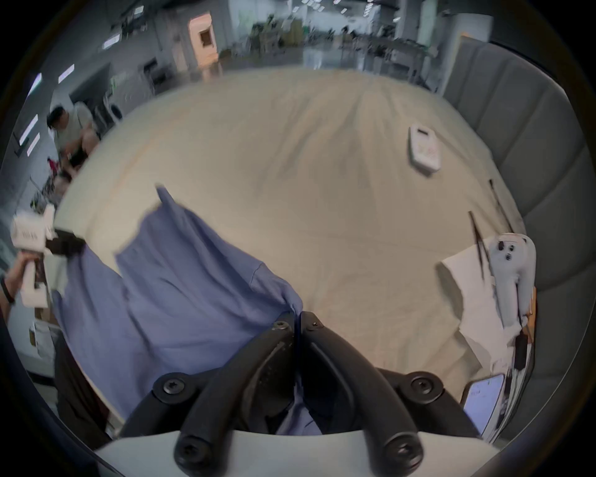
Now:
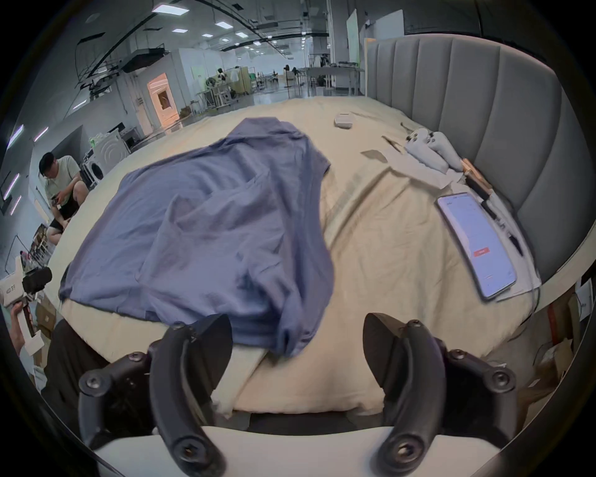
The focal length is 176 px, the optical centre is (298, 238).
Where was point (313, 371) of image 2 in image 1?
out of view
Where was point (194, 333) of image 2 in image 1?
on the gripper
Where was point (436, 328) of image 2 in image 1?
out of view
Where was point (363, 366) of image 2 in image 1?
out of view
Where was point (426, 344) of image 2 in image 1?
on the gripper
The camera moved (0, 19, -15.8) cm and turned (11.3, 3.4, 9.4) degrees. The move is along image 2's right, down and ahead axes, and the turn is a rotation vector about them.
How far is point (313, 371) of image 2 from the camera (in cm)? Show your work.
In image 1: out of view, so can't triangulate
Estimated depth ~ 13.4 cm
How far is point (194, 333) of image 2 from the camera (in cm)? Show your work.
In image 1: it moves with the camera, so can't triangulate
Estimated depth ~ 6.8 cm
